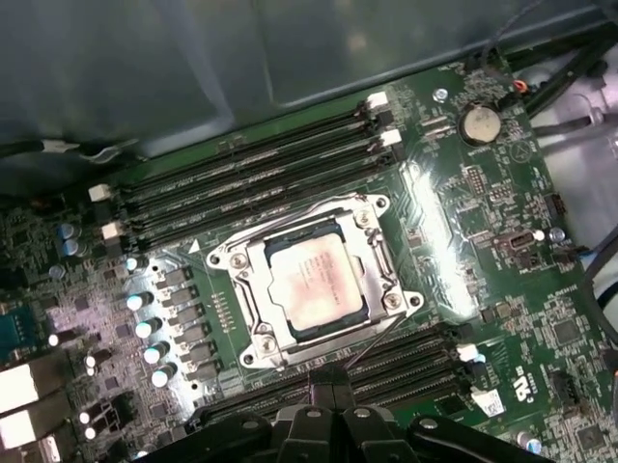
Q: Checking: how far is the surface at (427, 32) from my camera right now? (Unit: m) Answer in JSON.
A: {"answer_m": 0.174}
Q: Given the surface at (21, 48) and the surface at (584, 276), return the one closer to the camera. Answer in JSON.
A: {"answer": "surface at (21, 48)"}
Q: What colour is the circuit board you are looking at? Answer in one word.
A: Green
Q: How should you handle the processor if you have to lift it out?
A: Gently, by its edges only.
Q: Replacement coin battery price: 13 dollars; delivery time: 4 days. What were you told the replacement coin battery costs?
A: The replacement coin battery costs 13 dollars.
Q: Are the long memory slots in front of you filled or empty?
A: The memory slots are empty.
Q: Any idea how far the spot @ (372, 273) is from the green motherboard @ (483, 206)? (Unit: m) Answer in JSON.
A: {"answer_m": 0.073}
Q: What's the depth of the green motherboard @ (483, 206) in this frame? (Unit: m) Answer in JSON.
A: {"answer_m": 0.211}
